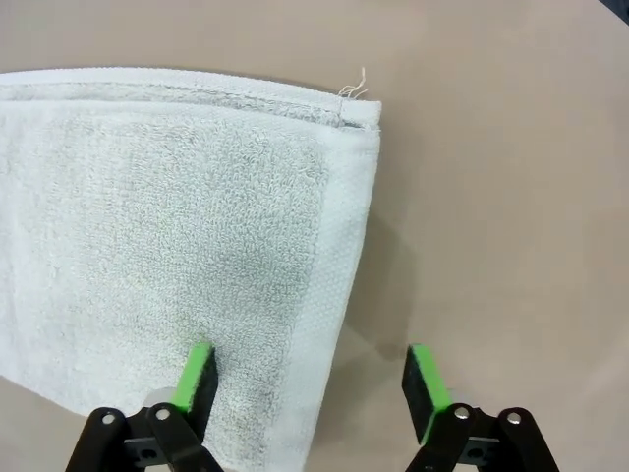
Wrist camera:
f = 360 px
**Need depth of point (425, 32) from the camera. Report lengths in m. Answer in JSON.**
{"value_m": 0.115}

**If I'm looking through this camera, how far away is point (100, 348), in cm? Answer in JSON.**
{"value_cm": 15.5}

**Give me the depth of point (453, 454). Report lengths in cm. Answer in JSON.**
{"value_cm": 6.9}

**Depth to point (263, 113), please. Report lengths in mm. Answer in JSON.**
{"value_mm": 125}

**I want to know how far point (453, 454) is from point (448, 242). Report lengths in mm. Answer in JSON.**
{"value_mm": 87}

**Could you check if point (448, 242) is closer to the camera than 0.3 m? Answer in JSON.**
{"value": true}

